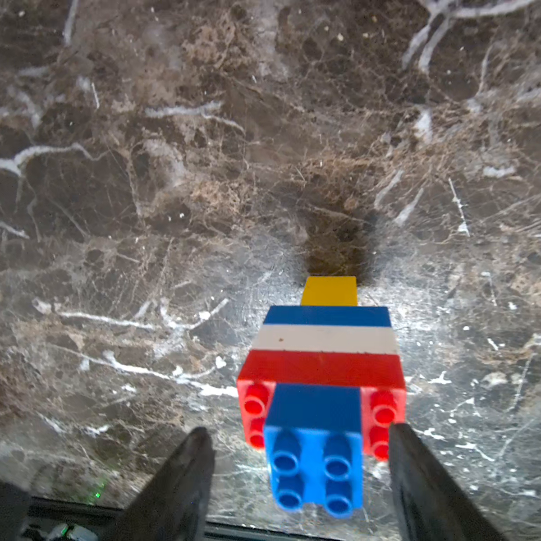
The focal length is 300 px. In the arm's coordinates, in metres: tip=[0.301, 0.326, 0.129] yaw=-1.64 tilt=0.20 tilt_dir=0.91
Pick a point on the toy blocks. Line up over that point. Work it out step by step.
Toy blocks: at (326, 355)
Spot straight below the gripper: (303, 438)
Gap right in the image: about 0.004 m
Gap up in the image: about 0.005 m
Image right, in the arm's axes = (cos(yaw), sin(yaw)) = (cos(-1.64), sin(-1.64)) = (-0.069, -0.998)
Image up, in the arm's axes = (-sin(yaw), cos(yaw)) = (0.998, -0.069)
Move = gap right * image right + gap up * image up = 0.004 * (-0.069, -0.998) + 0.005 * (0.998, -0.069) = (0.005, -0.004) m
Target = tip + move = (0.301, 0.326) + (0.005, -0.004) = (0.306, 0.322) m
Distance to move = sqrt(0.005^2 + (-0.004)^2) = 0.006 m
Already lined up (within 0.02 m)? 0.006 < 0.02, so yes
